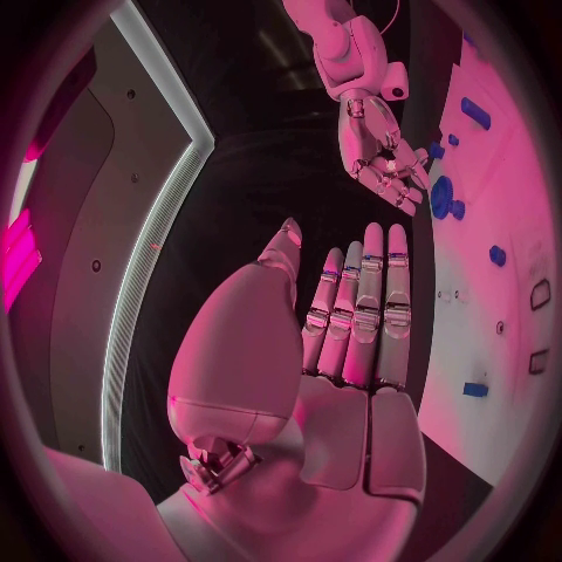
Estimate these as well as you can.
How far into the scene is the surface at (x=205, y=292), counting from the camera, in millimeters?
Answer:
745 mm
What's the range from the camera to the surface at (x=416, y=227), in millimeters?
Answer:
268 mm
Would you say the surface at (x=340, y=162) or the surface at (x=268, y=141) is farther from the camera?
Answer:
the surface at (x=268, y=141)
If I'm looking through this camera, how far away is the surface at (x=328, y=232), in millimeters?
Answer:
641 mm
